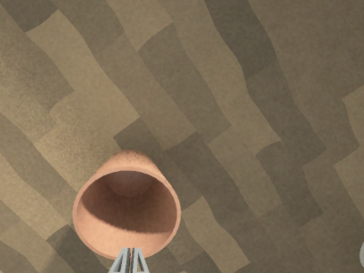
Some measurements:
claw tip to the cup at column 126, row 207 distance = 116 mm
